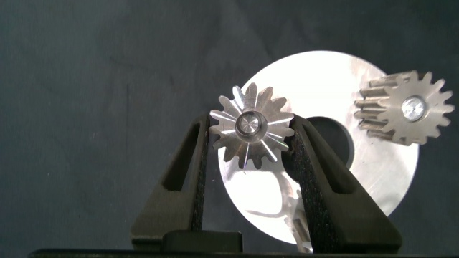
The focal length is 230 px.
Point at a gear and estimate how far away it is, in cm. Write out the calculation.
Location: (252, 129)
Endpoints: (250, 158), (253, 83)
Apparent size = √((253 - 250)² + (158 - 83)²) = 75 px
Real size ≈ 3.7 cm
Distance from the camera = focal length × real size / apparent size = 230 × 3.7 / 75 = 11.3 cm
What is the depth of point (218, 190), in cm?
17.4
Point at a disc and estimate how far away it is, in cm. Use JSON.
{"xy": [319, 78], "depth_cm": 15.6}
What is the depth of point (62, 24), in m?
0.167
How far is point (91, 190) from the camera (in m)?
0.177
